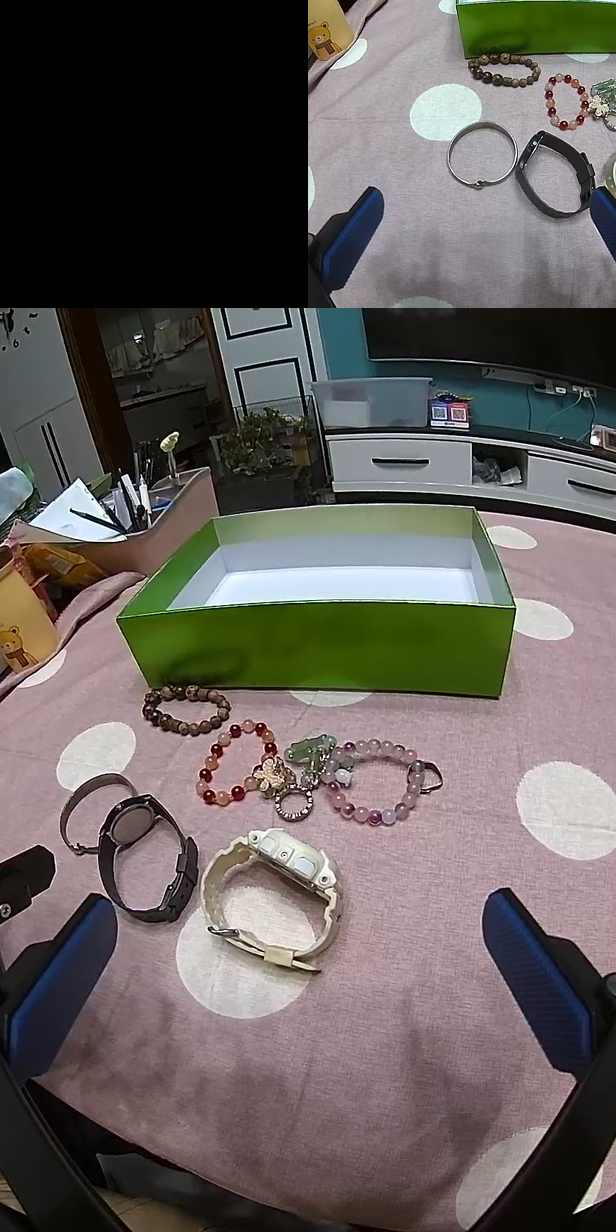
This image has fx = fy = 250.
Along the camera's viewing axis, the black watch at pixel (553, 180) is 19.7 centimetres out.
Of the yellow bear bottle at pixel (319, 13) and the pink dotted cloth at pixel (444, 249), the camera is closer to the pink dotted cloth.
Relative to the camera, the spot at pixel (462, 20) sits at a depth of 22.4 centimetres.
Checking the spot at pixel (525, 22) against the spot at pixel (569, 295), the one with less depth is the spot at pixel (569, 295).
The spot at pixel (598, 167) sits 19.4 centimetres from the camera.
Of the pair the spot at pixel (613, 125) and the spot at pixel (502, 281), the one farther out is the spot at pixel (613, 125).
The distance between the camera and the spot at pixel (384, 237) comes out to 19.5 centimetres.
